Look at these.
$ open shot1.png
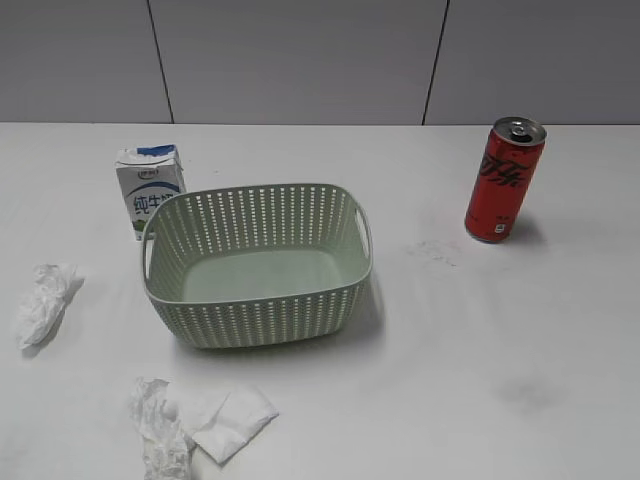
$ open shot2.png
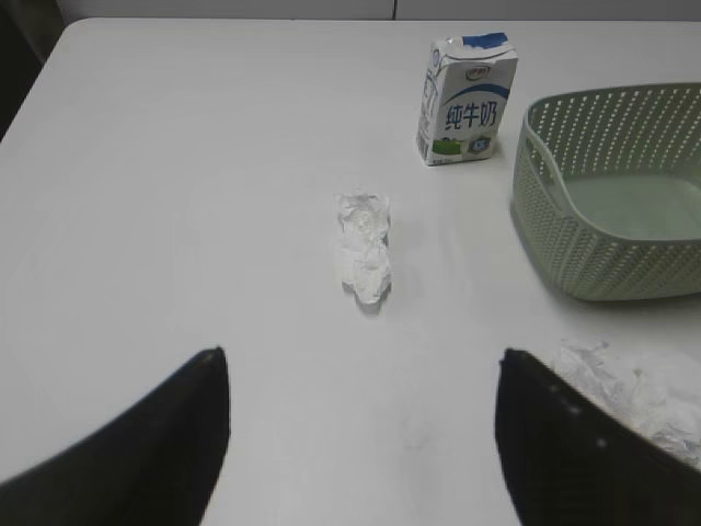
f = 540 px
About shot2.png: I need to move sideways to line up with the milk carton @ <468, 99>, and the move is 9.3 cm to the right.
